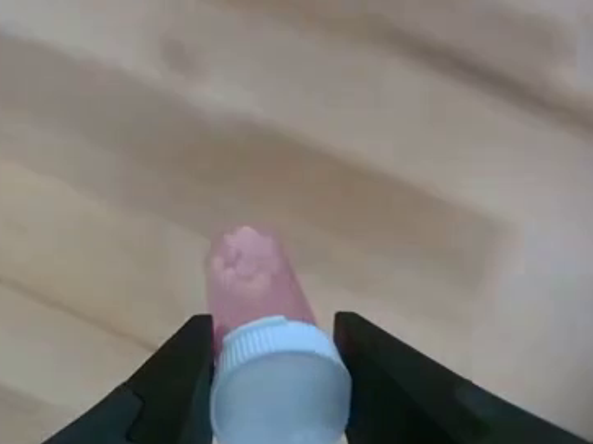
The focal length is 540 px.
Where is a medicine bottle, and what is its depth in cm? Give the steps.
Position in the image: (270, 361)
Opposite edges: (215, 348), (336, 346)
Span in pixels = √((336 − 215)² + (348 − 346)²) = 121 px
Physical span ≈ 2.1 cm
Distance = focal length × physical span ÷ span in pixels = 540 × 2.1 ÷ 121 = 9.4 cm
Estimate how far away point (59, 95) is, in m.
0.192
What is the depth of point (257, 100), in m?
0.181
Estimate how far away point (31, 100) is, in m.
0.194
